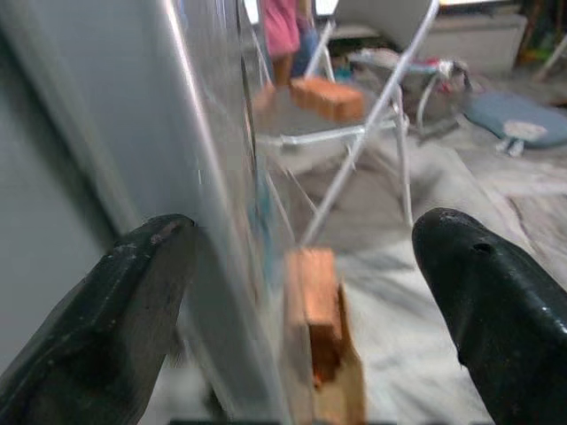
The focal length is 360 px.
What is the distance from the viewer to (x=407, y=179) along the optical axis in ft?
3.407

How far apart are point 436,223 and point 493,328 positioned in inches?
1.27

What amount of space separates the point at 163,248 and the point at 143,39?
4.7 centimetres

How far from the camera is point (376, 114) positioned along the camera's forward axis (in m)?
0.863

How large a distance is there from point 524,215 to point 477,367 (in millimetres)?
1347

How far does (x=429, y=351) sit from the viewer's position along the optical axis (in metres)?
0.868

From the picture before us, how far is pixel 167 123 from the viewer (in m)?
0.091

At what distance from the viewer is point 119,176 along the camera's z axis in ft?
0.318

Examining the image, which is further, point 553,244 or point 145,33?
point 553,244

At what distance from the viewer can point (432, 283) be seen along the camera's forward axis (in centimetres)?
9.4

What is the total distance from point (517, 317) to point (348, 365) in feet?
2.704

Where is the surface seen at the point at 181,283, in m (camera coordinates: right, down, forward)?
(-0.025, 0.017, 0.089)

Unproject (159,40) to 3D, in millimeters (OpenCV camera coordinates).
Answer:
(-29, -39, 82)

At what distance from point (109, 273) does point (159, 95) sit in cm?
4.5

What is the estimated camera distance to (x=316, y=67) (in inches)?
46.31

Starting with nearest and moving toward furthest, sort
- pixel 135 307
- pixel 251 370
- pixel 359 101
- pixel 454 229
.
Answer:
pixel 135 307
pixel 454 229
pixel 251 370
pixel 359 101

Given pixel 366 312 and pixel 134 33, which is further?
pixel 366 312

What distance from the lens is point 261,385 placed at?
0.539 ft

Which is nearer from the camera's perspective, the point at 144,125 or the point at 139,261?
the point at 139,261

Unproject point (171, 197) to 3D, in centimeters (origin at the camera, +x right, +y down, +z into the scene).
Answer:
(-3.2, -0.4, 10.1)

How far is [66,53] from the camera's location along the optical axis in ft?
0.265

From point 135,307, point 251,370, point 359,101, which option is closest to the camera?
point 135,307

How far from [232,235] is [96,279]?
0.051 metres
